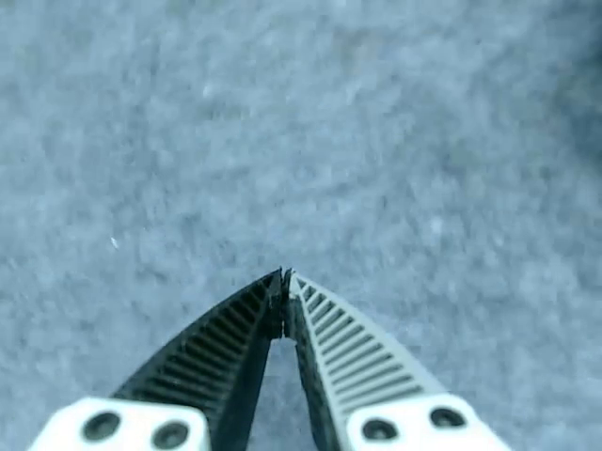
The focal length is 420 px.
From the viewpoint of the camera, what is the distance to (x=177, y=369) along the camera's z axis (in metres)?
0.090

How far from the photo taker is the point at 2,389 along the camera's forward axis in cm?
17.5

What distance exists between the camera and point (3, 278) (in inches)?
6.98

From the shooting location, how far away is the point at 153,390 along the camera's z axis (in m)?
0.083

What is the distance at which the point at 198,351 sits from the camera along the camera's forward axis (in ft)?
0.313
